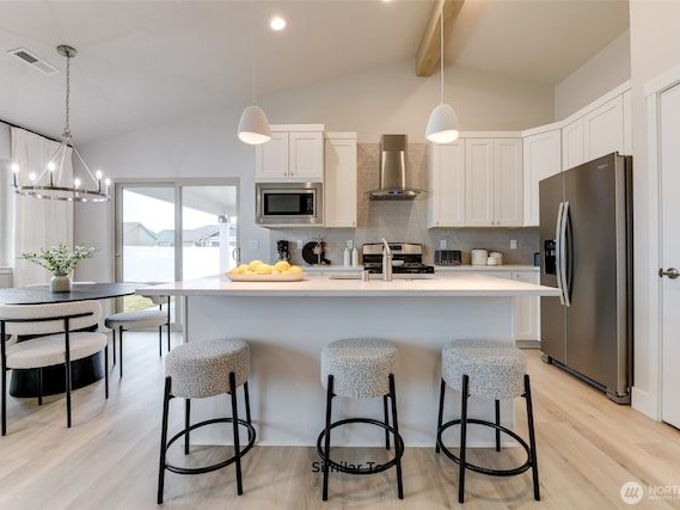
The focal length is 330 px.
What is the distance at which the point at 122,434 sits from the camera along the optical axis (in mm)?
2018

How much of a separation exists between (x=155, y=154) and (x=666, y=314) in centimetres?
521

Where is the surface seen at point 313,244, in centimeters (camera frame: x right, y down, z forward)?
(-33, -14, 418)

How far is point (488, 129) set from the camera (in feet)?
13.5

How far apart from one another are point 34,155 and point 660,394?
19.6 ft

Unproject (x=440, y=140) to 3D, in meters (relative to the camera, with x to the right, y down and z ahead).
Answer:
(0.69, -0.78, 2.25)

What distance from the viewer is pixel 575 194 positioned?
8.81ft

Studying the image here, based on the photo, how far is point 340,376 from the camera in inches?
57.6

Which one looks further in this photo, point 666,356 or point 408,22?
point 408,22

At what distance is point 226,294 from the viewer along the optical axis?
5.02ft

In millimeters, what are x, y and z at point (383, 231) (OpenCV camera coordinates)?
(550, -305, 4214)

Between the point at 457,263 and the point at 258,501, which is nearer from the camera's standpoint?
the point at 258,501

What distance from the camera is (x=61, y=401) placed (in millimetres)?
2454

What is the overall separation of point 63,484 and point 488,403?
2147 mm

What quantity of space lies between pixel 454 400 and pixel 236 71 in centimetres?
370

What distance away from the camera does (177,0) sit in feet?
8.31

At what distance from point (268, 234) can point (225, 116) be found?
1.59 meters

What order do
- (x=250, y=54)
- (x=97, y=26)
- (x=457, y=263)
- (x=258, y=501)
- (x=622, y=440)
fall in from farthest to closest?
(x=457, y=263)
(x=250, y=54)
(x=97, y=26)
(x=622, y=440)
(x=258, y=501)

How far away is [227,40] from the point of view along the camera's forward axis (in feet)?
10.1

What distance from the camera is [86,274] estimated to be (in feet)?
14.4

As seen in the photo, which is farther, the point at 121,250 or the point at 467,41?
the point at 121,250

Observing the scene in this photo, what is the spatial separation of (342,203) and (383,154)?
28.9 inches

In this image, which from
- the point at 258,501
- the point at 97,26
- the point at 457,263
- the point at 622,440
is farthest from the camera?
the point at 457,263
